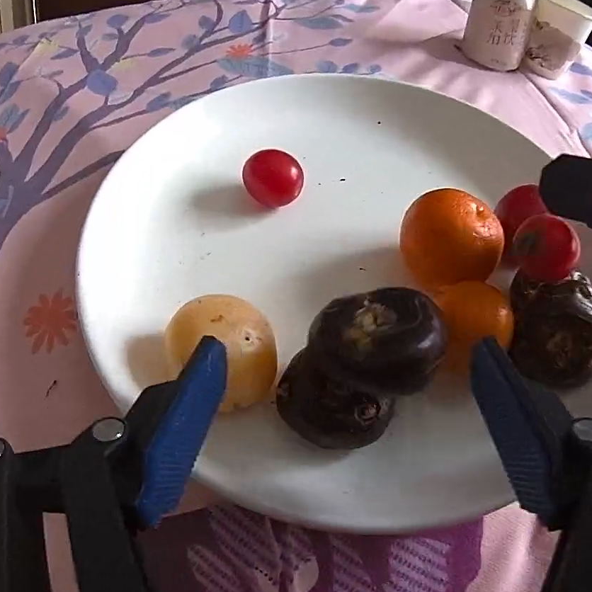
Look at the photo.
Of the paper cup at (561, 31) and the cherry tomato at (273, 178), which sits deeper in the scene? Looks like the paper cup.
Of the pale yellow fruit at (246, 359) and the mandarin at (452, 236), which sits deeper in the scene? Looks like the mandarin.
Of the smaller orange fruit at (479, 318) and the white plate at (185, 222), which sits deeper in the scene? Looks like the white plate.
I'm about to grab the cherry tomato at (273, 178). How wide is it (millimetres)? Approximately 29 mm.
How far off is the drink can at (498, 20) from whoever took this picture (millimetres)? 357 mm from the camera.
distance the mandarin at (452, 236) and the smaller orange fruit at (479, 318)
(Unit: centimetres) About 3.6 cm.
